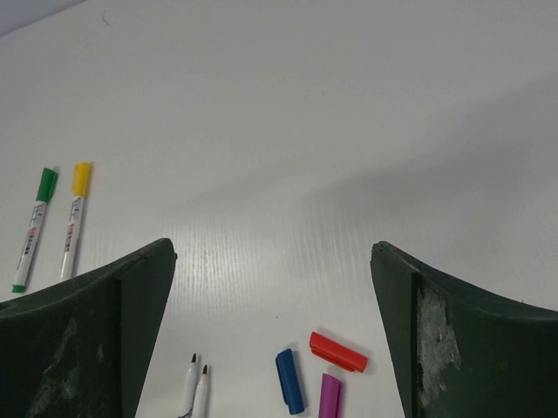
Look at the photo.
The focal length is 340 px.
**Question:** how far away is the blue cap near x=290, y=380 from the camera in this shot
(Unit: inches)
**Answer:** 9.5 inches

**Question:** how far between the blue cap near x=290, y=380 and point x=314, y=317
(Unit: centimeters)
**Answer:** 4.7 centimeters

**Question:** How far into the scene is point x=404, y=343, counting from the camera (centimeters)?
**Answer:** 10.7 centimeters

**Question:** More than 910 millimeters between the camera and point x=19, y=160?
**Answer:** no

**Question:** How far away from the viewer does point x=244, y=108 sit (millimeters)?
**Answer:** 347 millimeters

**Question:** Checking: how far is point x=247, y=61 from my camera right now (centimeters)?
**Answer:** 36.8 centimeters

